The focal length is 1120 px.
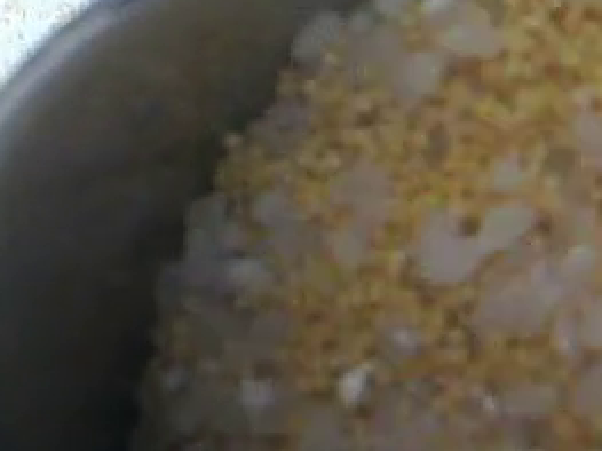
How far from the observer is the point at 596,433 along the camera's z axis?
0.069 metres

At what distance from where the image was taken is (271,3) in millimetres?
92

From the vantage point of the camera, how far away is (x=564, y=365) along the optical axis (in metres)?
0.071

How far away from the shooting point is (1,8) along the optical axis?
0.391m

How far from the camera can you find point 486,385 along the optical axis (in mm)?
72
